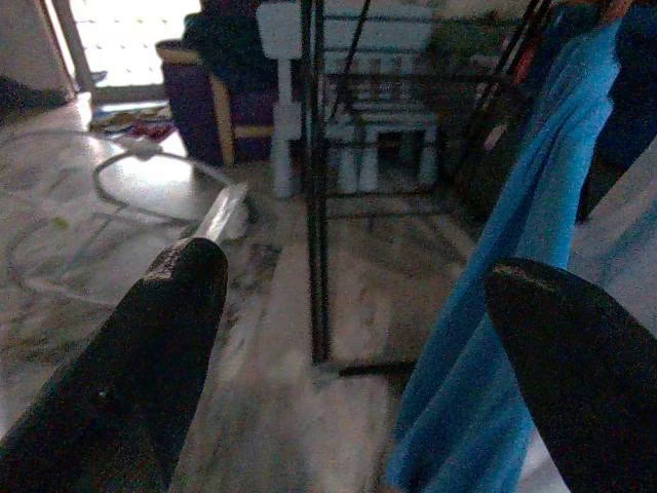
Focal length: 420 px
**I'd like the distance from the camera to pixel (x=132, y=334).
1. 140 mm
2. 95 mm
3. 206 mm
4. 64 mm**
4

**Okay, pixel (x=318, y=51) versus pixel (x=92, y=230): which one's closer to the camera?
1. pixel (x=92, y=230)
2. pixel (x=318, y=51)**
2

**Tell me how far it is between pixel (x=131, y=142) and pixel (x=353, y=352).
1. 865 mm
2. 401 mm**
1

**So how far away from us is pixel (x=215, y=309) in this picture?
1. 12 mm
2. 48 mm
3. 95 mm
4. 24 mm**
3

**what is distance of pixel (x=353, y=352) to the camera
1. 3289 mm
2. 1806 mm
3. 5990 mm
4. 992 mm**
4

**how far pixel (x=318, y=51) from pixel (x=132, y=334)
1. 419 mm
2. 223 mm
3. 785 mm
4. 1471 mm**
3

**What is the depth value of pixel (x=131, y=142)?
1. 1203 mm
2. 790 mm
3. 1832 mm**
1

